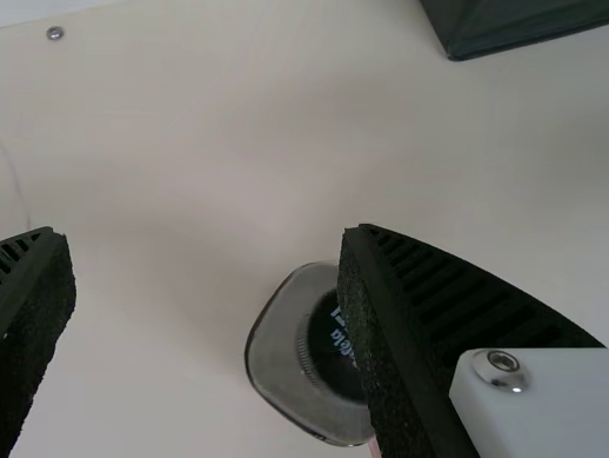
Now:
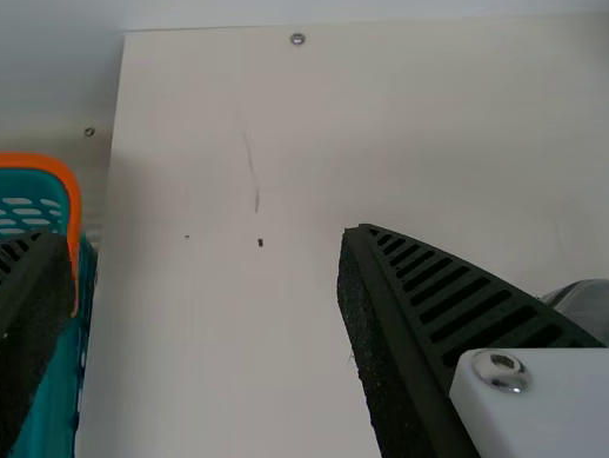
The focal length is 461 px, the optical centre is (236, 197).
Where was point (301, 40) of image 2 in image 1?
[59, 34]
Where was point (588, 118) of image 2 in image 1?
[364, 62]
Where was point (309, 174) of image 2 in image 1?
[83, 186]
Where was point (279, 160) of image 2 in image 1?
[48, 178]
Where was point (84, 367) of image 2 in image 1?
out of view
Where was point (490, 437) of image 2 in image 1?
on the gripper
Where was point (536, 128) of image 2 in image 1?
[316, 83]
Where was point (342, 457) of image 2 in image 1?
out of view
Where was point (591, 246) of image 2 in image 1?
[378, 197]
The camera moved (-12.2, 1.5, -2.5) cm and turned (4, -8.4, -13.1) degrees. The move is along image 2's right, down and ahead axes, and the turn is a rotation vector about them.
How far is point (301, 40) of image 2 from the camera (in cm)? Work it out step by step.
In image 1: (59, 34)
Lens distortion: small
With the camera's turn undone = (59, 34) rotated by (-4, 8.4, 13.1) degrees = (170, 49)
Shift in x = 170 − 301 = -131 px
Pixels from centre = 170 − 236 = -66 px
Depth = (focal length × move right − pixels from centre × move ahead) / shift = (461 × (-12.2) − (-66) × (-2.5)) / (-131) = (-5624.2 − 165) / (-131) = -5789.2 / (-131) = 44.2 cm
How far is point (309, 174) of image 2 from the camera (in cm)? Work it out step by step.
In image 1: (83, 186)
Lens distortion: small
With the camera's turn undone = (83, 186) rotated by (-4, 8.4, 13.1) degrees = (157, 192)
Shift in x = 157 − 309 = -152 px
Pixels from centre = 157 − 236 = -79 px
Depth = (focal length × move right − pixels from centre × move ahead) / shift = (461 × (-12.2) − (-79) × (-2.5)) / (-152) = (-5624.2 − 197.5) / (-152) = -5821.7 / (-152) = 38.3 cm
